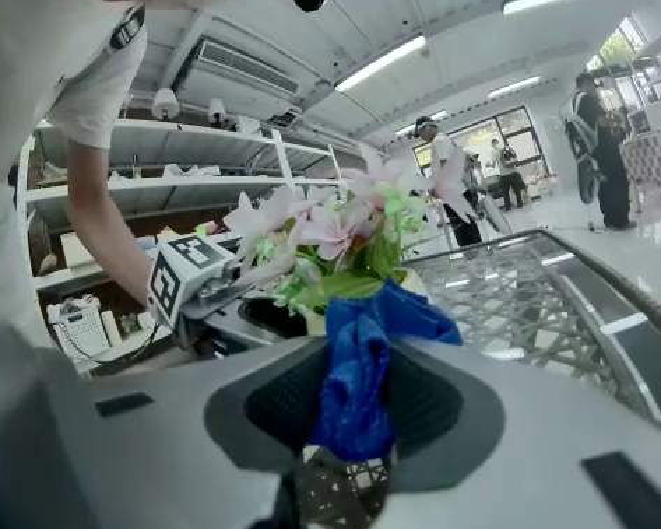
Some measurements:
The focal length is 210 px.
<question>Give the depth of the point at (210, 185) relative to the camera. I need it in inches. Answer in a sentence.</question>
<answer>The camera is separated from the point at (210, 185) by 55.4in.</answer>
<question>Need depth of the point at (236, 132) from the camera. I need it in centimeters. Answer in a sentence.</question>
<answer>The point at (236, 132) lies at roughly 168.9cm from the camera.</answer>
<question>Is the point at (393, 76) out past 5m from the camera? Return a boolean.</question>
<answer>False</answer>
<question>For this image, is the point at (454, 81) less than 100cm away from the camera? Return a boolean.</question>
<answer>False</answer>
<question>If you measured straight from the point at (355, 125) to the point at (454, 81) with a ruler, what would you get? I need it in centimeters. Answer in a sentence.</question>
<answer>The point at (454, 81) lies at a distance from the point at (355, 125) of about 219.3cm.</answer>
